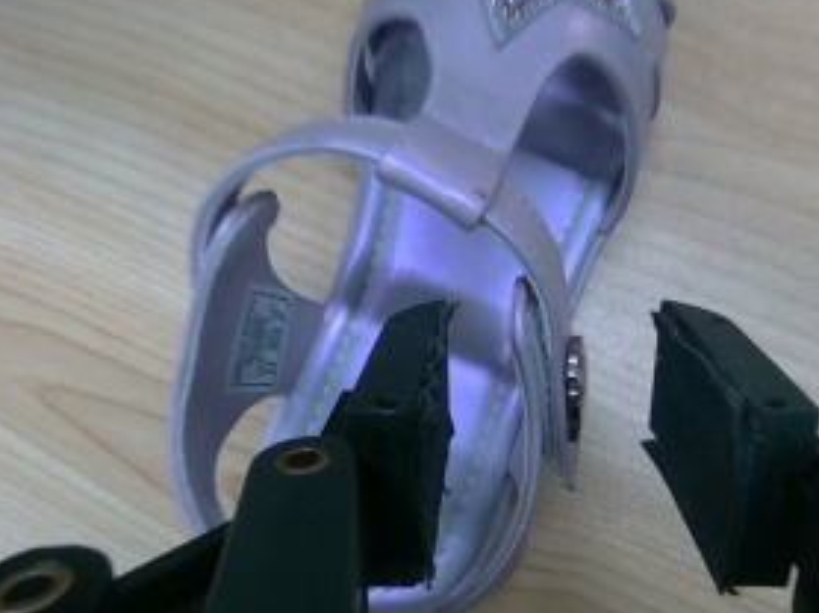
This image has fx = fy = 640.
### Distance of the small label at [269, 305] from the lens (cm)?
I'd estimate 11.9 centimetres.

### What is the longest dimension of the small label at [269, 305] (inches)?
It measures roughly 0.8 inches.

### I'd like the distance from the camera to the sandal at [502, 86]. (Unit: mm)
The sandal at [502, 86] sits about 112 millimetres away.

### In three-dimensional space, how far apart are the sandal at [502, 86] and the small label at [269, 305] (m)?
roughly 0.058 metres

